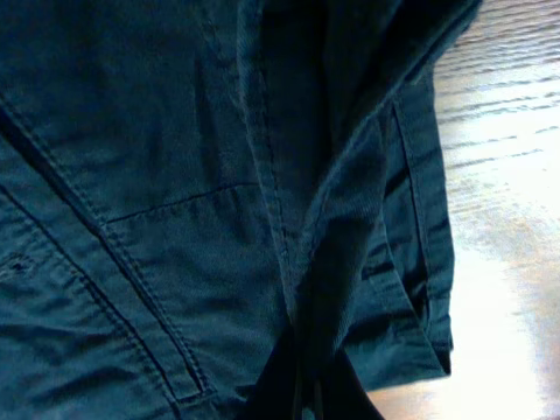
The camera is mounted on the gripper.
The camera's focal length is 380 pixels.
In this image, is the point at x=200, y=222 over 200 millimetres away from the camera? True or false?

False

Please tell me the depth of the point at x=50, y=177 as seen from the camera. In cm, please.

14.3 centimetres

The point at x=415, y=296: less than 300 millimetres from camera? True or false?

True

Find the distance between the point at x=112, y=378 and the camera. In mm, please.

197 millimetres

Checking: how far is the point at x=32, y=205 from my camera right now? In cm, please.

14.8 centimetres

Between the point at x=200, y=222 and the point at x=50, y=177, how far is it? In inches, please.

2.1 inches

